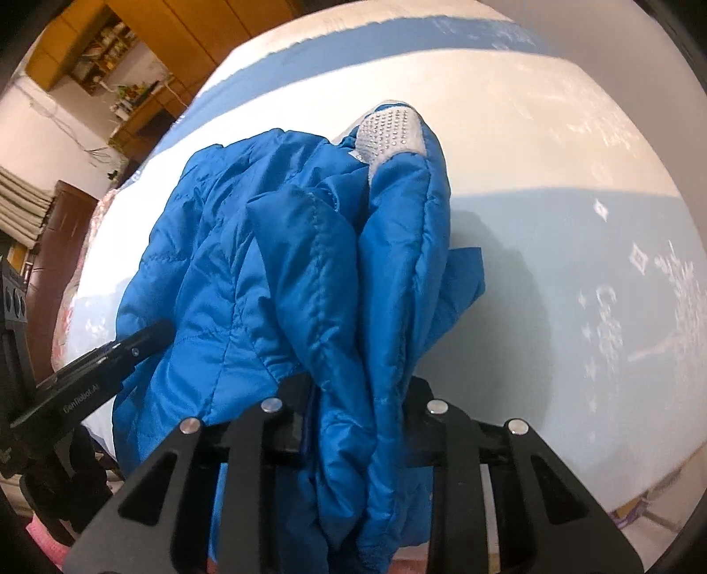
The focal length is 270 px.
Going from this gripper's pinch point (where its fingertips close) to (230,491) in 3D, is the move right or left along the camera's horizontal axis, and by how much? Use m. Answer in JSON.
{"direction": "left", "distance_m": 0.028}

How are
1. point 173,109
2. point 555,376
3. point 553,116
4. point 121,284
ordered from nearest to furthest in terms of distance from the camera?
point 555,376 → point 553,116 → point 121,284 → point 173,109

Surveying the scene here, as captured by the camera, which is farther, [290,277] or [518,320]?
[518,320]

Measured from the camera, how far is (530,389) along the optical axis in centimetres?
17.6

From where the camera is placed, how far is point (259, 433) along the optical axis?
66mm

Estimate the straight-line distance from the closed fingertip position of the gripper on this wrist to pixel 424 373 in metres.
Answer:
0.102

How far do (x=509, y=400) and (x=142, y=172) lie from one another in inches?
35.55

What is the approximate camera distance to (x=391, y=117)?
112mm

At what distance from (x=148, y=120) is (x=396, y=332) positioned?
9.345 ft

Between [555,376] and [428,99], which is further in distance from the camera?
[428,99]

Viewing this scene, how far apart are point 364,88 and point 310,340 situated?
1.398ft

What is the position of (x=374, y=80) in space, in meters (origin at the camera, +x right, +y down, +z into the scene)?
(0.037, -0.351, 0.348)

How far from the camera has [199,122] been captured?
1.617ft

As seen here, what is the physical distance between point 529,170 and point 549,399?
0.228 meters

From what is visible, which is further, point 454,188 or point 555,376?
point 454,188

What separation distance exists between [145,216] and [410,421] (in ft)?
2.050

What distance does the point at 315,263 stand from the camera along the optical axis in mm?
92

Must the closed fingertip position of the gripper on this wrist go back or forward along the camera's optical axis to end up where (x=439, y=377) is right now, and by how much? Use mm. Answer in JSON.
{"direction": "forward", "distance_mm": 75}

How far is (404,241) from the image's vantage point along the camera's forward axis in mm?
91

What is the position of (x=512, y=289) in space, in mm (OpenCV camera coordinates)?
(135, -4, 202)

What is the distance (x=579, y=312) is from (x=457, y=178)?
0.176 metres

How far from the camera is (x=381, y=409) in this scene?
8.2cm

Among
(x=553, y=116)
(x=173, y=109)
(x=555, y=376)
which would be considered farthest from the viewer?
(x=173, y=109)

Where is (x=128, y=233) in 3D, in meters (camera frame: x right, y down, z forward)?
(-0.512, -0.140, 0.463)

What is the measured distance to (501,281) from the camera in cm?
20.6

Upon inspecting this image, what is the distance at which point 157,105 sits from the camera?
147.8cm

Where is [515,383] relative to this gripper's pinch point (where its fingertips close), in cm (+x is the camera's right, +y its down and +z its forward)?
(12.9, 3.4, 5.2)
